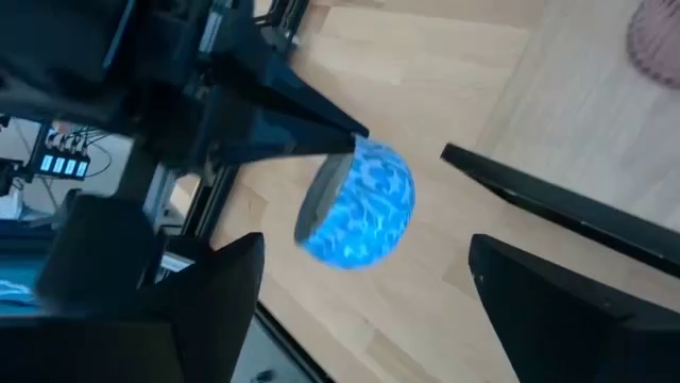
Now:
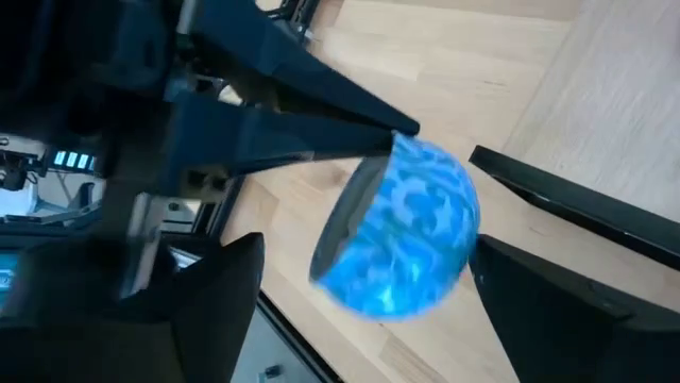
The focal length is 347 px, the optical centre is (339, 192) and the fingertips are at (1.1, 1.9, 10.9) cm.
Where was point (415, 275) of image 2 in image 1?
[380, 223]
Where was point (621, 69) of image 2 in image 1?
[575, 74]
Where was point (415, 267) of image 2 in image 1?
[379, 217]
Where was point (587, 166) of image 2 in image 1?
[546, 162]
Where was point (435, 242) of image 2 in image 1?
[390, 198]
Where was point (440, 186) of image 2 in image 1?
[390, 164]
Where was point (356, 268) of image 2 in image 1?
[338, 222]
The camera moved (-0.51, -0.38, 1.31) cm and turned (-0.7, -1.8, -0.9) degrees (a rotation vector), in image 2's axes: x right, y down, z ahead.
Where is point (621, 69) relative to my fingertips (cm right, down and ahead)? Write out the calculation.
In image 1: (575, 74)
Lens distortion: small
Without the rotation = (575, 74) rotated by (0.7, 1.8, 0.9) degrees = (594, 70)
Shift in x = 594 - 621 = -27 px
Pixels from centre = 594 - 339 = 255 px
Depth = (focal length * move right - pixels from centre * move ahead) / shift = (347 * (-0.51) - 255 * 1.31) / (-27) = (-176.97 - 334.05) / (-27) = -511.02 / (-27) = 18.9 cm
Right of the camera ~ 15.5 cm
Down from the camera ~ -6.8 cm
From the fingertips = (right, down, depth) - fingertips = (15.5, -6.8, 18.9) - (1.1, 1.9, 10.9) = (14.4, -8.7, 8.0) cm
Would closing now pinch that exact spot? no
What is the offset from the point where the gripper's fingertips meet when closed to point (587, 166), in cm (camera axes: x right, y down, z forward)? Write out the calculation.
In image 1: (546, 162)
Lens distortion: small
Without the rotation = (546, 162) rotated by (0.7, 1.8, 0.9) degrees = (562, 161)
Shift in x = 562 - 587 = -25 px
Pixels from centre = 562 - 339 = 223 px
Depth = (focal length * move right - pixels from centre * move ahead) / shift = (347 * (-0.51) - 223 * 1.31) / (-25) = (-176.97 - 292.13) / (-25) = -469.1 / (-25) = 18.8 cm
Right of the camera ~ 13.6 cm
Down from the camera ~ -1.4 cm
From the fingertips = (right, down, depth) - fingertips = (13.6, -1.4, 18.8) - (1.1, 1.9, 10.9) = (12.5, -3.3, 7.9) cm
Would closing now pinch that exact spot? no
